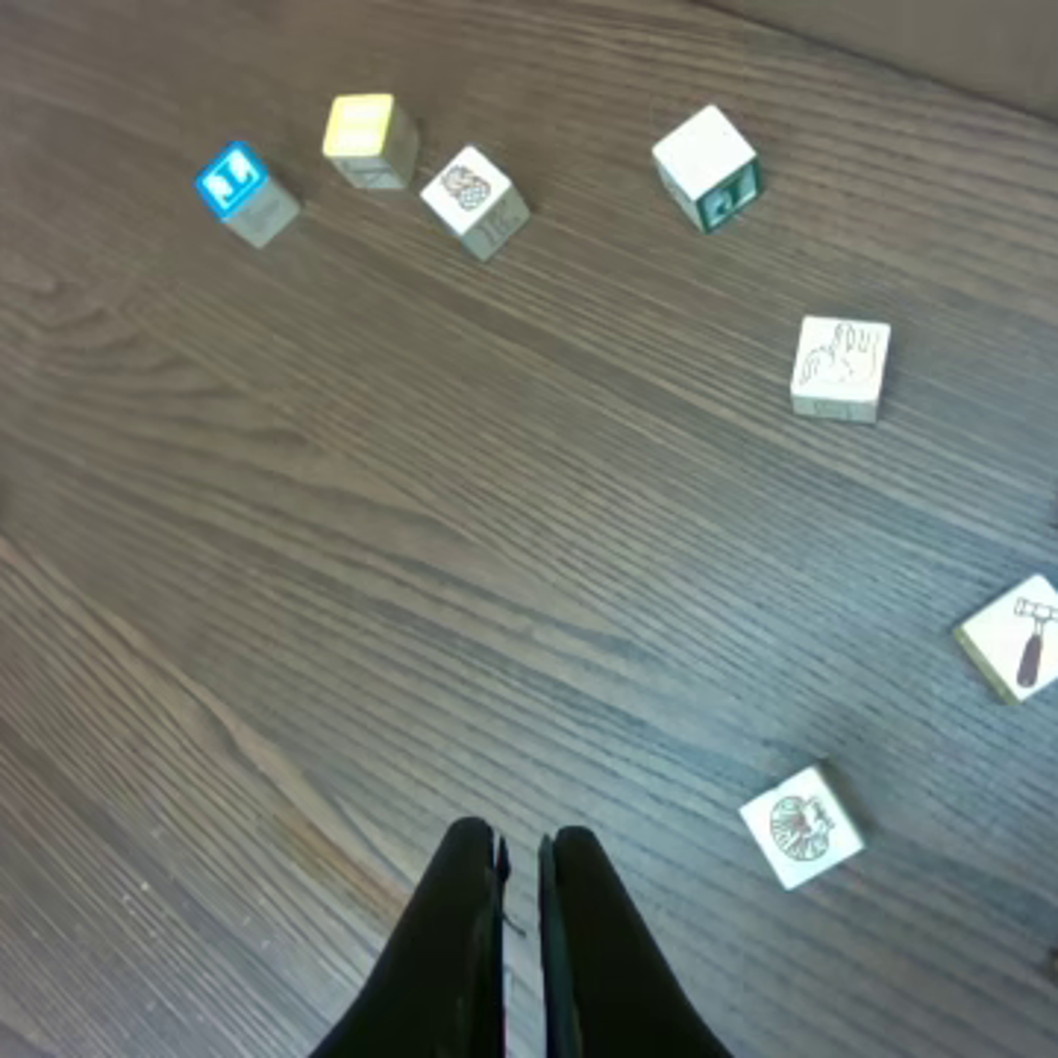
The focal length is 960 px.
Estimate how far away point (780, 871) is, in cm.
30.9
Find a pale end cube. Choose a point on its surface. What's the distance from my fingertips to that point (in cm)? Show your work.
Where the fingertips would meet: at (545, 875), depth ≈ 9.5 cm
Pale end cube: at (703, 157), depth ≈ 36.7 cm
Ahead = object depth - fingertip depth = 36.7 - 9.5 = 27.2 cm
Right of the fingertips ≈ 6.1 cm
Down from the fingertips ≈ -17.7 cm
Straight-line distance = √(ahead² + right² + down²) = √(27.2² + 6.1² + (-17.7)²) = 33.0 cm
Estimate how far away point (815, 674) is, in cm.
34.6
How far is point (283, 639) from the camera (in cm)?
41.6
